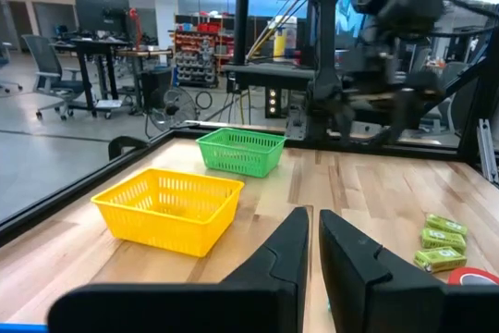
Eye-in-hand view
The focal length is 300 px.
**How wide is the yellow basket near <161, 225> from the gripper's point of view?**
16.3 cm

**What is the distance between the camera and the yellow basket near <161, 225>?**
34.5 cm

